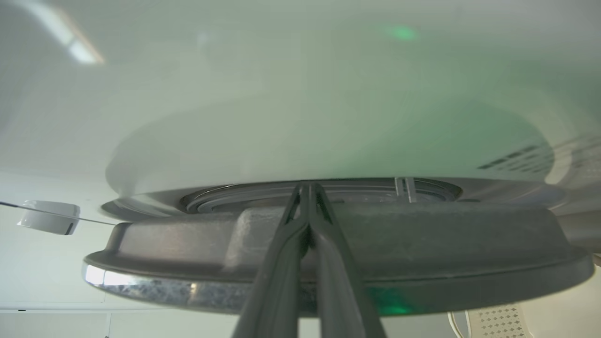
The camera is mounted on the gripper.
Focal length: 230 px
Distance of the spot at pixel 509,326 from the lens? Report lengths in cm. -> 39.7 cm
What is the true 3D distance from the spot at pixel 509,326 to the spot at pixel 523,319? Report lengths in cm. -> 3.0 cm
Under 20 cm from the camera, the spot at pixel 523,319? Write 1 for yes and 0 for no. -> 0
